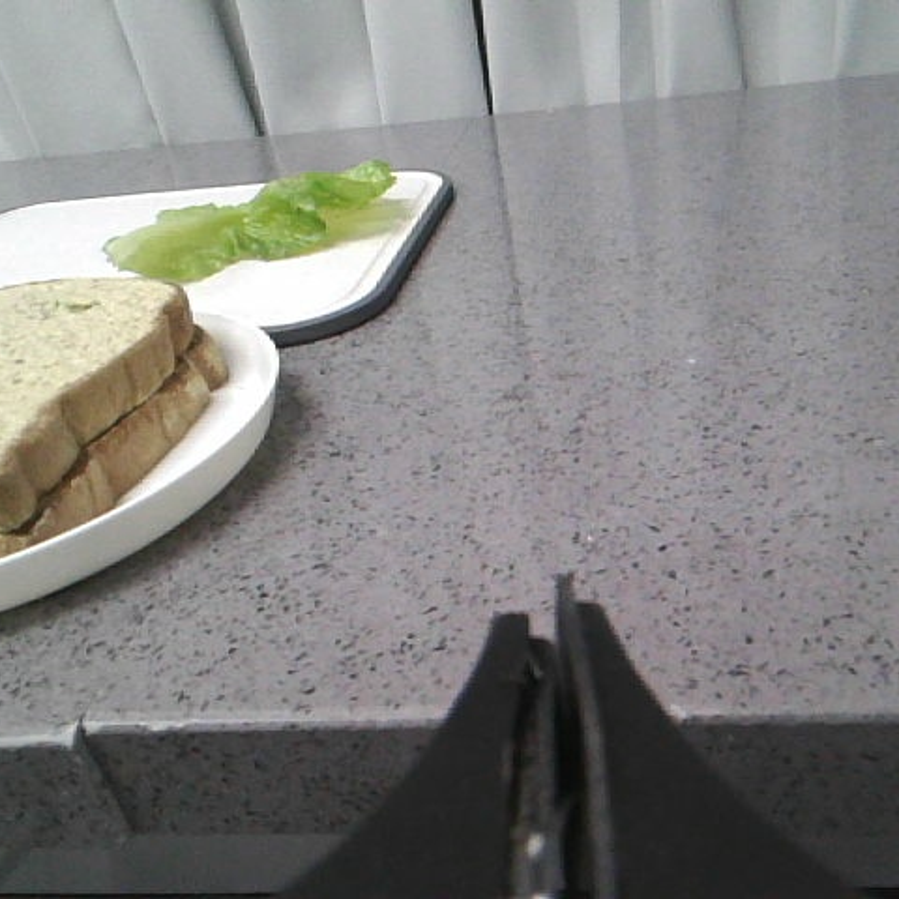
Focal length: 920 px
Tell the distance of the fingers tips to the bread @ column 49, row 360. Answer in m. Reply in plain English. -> 0.249 meters.
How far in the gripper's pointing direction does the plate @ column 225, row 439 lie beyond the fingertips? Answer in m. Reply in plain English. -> About 0.163 meters.
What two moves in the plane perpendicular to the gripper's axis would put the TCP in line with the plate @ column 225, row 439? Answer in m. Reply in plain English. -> It's 0.098 meters to the left and 0.031 meters down.
